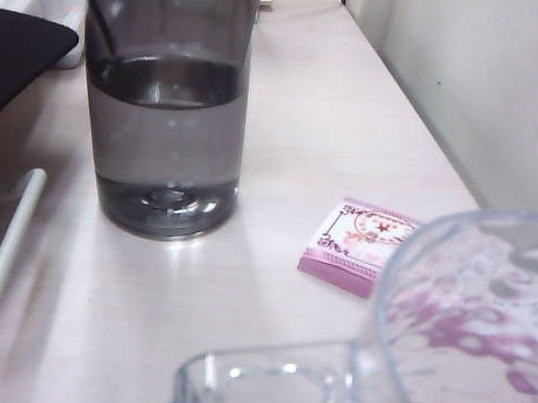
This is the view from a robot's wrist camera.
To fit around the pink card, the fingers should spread 1.4 inches.
